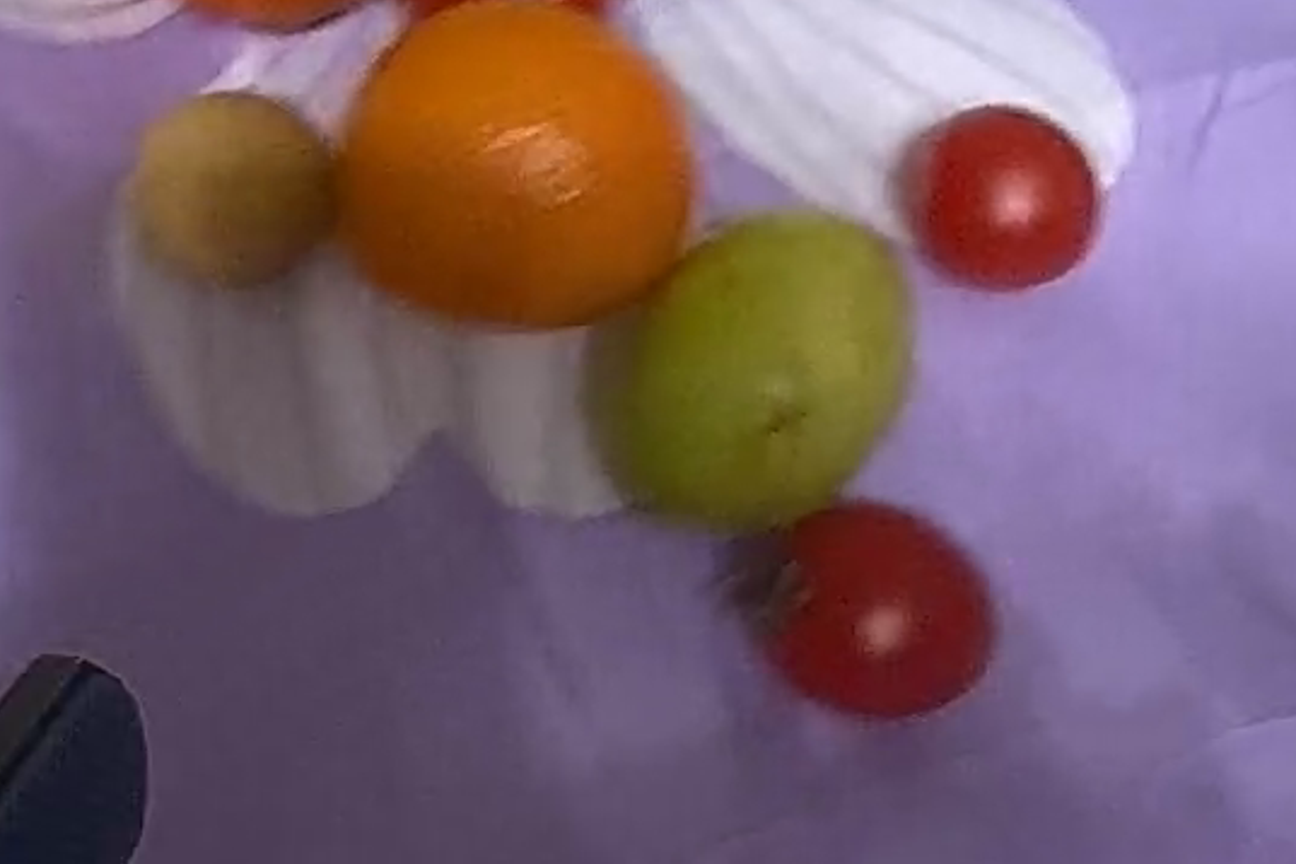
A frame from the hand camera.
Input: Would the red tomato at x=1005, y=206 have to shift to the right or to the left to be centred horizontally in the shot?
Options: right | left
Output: left
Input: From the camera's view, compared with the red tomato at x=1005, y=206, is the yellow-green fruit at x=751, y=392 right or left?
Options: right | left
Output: left
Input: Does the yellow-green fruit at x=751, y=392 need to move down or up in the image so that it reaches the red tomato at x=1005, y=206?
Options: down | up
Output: up
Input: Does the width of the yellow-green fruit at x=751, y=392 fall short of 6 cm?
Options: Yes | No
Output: Yes
